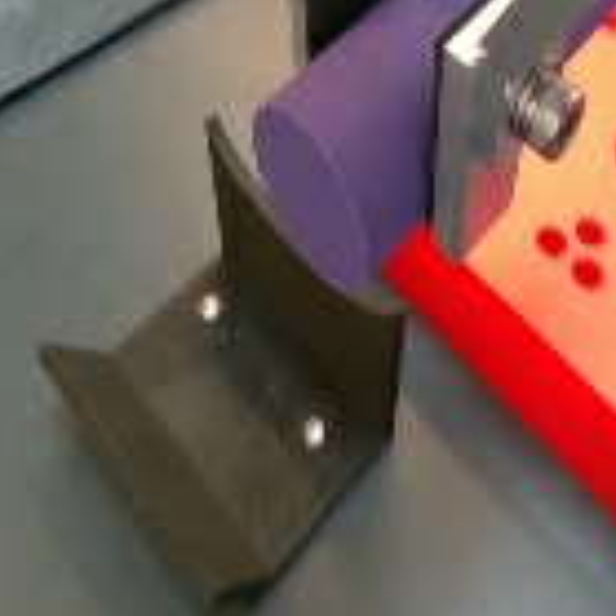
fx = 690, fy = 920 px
1. Estimate, in the real 3D scene, the distance from the spot at (294, 467) to the spot at (356, 321).
1. 29 mm 2. 60 mm
2
2. The spot at (210, 374) is how far from the spot at (347, 440)?
1. 71 mm 2. 102 mm 3. 146 mm 4. 50 mm
1
3. Quick check: how far is the spot at (28, 476) from the spot at (108, 596)?
1. 60 mm 2. 28 mm
1
4. Estimate the camera's range to the spot at (347, 440).
1. 119 mm 2. 319 mm 3. 195 mm
2
5. Tell me the distance between the camera and the spot at (356, 321).
1. 150 mm 2. 39 mm 3. 76 mm 4. 293 mm
4
6. Of the spot at (108, 596) and the spot at (152, 303), which has the smaller depth?
1. the spot at (152, 303) 2. the spot at (108, 596)
2
7. How far back from the lens is the spot at (28, 476)?
1. 522 mm 2. 325 mm 3. 838 mm
2
8. How far back from the lens is the spot at (210, 374)?
1. 159 mm 2. 338 mm
2
